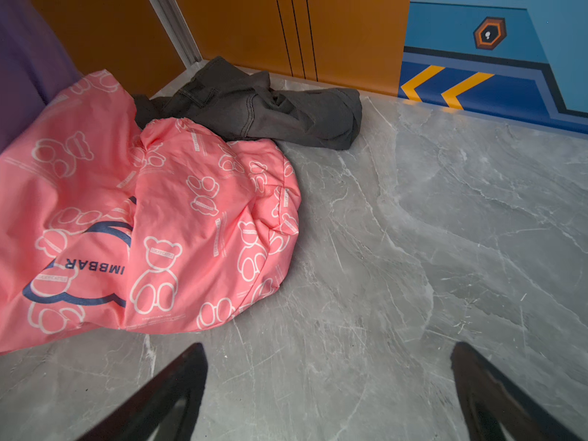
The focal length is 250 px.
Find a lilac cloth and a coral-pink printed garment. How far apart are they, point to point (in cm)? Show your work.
Lilac cloth: pixel (41, 75), depth ~ 26.7 cm
Coral-pink printed garment: pixel (142, 228), depth ~ 24.1 cm
Gap across the image ~ 20.1 cm
Depth gap = 26.7 - 24.1 = 2.6 cm
Straight-line distance = sqrt(gap across the image**2 + depth gap**2) = sqrt(20.1**2 + 2.6**2) = 20.3 cm
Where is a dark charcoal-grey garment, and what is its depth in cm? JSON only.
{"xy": [228, 100], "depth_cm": 46.6}
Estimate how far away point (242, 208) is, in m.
0.312
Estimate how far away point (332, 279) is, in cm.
32.3
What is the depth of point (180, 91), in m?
0.497
